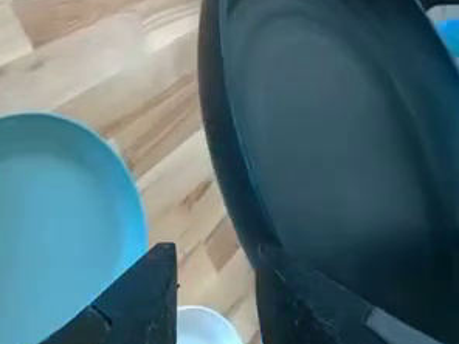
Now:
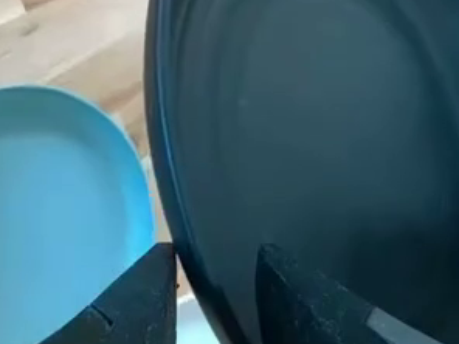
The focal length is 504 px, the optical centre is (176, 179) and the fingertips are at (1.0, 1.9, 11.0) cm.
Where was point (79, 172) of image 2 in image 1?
[79, 191]
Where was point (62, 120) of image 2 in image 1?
[65, 144]
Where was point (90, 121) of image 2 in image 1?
[89, 145]
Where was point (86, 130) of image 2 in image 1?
[85, 154]
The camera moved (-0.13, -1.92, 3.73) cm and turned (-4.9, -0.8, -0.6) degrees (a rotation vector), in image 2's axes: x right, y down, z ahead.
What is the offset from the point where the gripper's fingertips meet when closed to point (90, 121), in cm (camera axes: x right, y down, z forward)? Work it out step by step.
Match in image 1: (89, 145)
Lens distortion: small
Corrected for the turn = (89, 145) rotated by (4.9, 0.8, 0.6) degrees = (96, 101)
Parallax in y = 101 - 121 = -20 px
Pixels from centre = 101 - 179 = -78 px
Depth = (focal length × move down - pixels from centre × move ahead) / parallax = (504 × (-1.92) - (-78) × 3.73) / (-20) = (-967.68 - (-290.94)) / (-20) = -676.74 / (-20) = 33.8 cm
Right of the camera = (x - centre x) × depth / focal length = (90 - 176) × 33.8 / 504 = -5.8 cm
Down from the camera = (y - centre y) × depth / focal length = (121 - 179) × 33.8 / 504 = -3.9 cm
Offset = (right, down, depth) - fingertips = (-5.8, -3.9, 33.8) - (1.0, 1.9, 11.0) = (-6.8, -5.8, 22.8) cm
Is that point where the fingertips would close? no
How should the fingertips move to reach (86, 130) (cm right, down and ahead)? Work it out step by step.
Match in image 1: (85, 154)
Lens distortion: small
Corrected for the turn = (85, 154) rotated by (4.9, 0.8, 0.6) degrees = (92, 110)
Parallax in y = 110 - 130 = -20 px
Pixels from centre = 110 - 179 = -69 px
Depth = (focal length × move down - pixels from centre × move ahead) / parallax = (504 × (-1.92) - (-69) × 3.73) / (-20) = (-967.68 - (-257.37)) / (-20) = -710.31 / (-20) = 35.5 cm
Right of the camera = (x - centre x) × depth / focal length = (86 - 176) × 35.5 / 504 = -6.3 cm
Down from the camera = (y - centre y) × depth / focal length = (130 - 179) × 35.5 / 504 = -3.5 cm
Offset = (right, down, depth) - fingertips = (-6.3, -3.5, 35.5) - (1.0, 1.9, 11.0) = (-7.3, -5.4, 24.5) cm
Is that point where the fingertips would close? no
